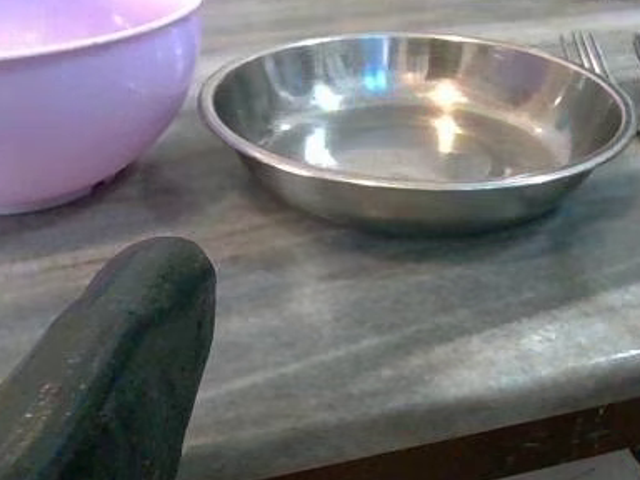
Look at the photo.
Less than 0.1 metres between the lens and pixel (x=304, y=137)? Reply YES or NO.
NO.

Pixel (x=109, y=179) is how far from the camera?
0.254 metres.

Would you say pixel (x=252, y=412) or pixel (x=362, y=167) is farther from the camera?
Pixel (x=362, y=167).

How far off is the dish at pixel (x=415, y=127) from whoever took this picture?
0.282 metres.

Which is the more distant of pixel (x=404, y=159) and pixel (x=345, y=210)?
Pixel (x=404, y=159).

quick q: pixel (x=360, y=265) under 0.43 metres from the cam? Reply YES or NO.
YES.

